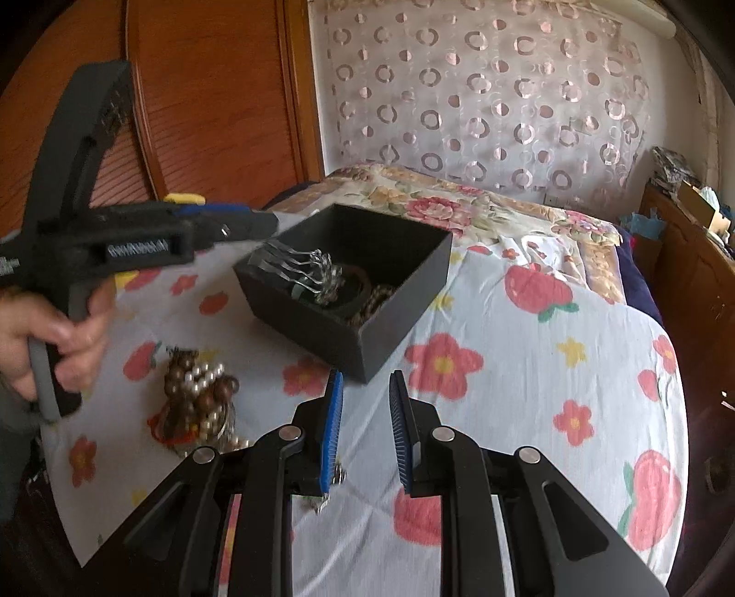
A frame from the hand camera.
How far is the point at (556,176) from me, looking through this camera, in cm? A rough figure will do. ~142 cm.
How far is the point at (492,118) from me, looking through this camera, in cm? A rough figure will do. ~138 cm.
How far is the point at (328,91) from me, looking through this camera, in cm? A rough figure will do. ~169 cm.
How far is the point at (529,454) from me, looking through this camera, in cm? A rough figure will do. ~6 cm.
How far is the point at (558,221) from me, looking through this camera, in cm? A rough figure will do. ~92 cm.
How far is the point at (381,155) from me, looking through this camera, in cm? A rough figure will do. ~193 cm.
